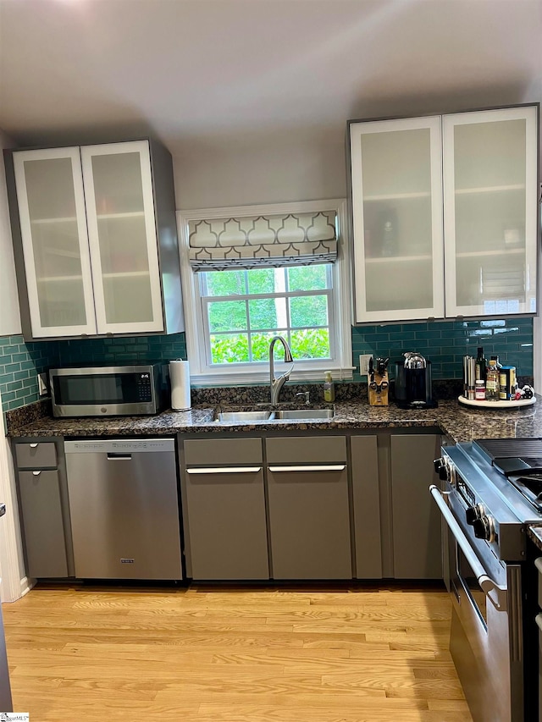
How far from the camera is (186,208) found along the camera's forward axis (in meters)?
3.15

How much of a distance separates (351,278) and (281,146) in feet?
3.21

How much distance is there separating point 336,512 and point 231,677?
894 millimetres

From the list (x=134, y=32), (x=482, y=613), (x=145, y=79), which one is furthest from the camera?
(x=145, y=79)

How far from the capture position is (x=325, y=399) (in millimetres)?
3094

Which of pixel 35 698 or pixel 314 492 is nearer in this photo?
pixel 35 698

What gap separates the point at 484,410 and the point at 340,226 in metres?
1.35

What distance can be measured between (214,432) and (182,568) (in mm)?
777

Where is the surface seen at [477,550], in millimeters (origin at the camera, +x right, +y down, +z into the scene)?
(629, 578, 1537)

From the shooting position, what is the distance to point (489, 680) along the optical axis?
150 cm

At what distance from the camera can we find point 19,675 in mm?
2135

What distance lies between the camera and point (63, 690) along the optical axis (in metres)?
2.05

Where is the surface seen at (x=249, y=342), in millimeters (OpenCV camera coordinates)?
(-140, -121, 3268)

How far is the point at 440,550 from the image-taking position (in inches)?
100

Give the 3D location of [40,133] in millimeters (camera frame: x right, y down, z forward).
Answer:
(-1288, -1272, 2814)

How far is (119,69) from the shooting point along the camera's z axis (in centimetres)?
216

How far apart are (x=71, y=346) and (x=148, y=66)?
1785 mm

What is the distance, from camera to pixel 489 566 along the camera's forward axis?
4.71ft

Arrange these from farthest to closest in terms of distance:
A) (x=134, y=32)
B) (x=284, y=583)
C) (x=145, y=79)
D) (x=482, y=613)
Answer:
(x=284, y=583) → (x=145, y=79) → (x=134, y=32) → (x=482, y=613)

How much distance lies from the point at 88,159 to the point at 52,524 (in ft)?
6.57

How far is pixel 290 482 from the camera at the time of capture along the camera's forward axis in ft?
8.54

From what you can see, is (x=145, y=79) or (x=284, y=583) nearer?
(x=145, y=79)
